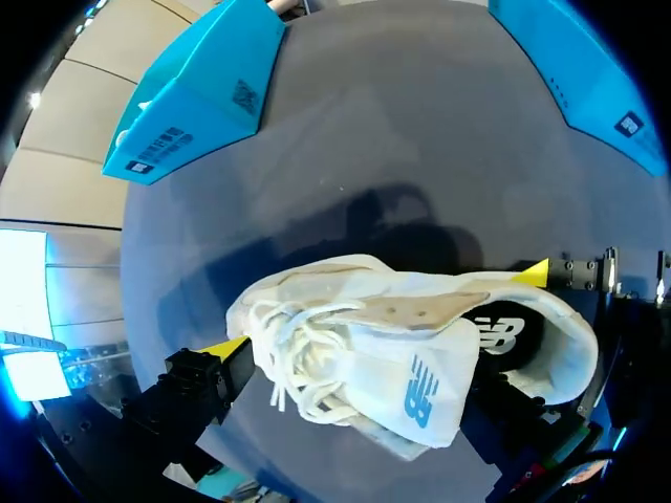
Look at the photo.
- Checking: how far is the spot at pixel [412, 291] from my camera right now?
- 10.6 cm
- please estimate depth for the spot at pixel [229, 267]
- 25.5 cm
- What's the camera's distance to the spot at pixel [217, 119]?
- 20.2 cm
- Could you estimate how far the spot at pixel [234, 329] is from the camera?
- 16.0 cm
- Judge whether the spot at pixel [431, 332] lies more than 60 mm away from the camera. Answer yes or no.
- yes
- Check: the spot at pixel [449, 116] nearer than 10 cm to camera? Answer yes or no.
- no
